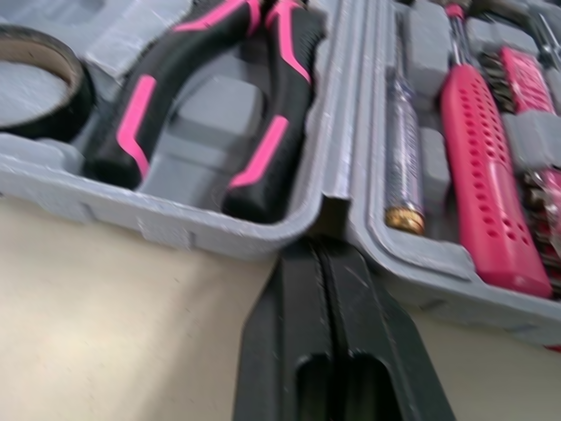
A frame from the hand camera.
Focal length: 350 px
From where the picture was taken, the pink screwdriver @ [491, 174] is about 10.7 centimetres away.
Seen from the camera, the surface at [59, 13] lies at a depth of 12.6 centimetres.
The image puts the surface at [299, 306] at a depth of 6.5 centimetres.
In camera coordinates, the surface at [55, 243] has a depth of 8.7 centimetres.
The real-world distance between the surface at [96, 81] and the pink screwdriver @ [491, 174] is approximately 12.1 centimetres.
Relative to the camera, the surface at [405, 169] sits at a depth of 10.1 centimetres.
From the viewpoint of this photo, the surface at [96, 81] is 10.2 centimetres away.
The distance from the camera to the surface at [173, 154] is 10.4 centimetres.
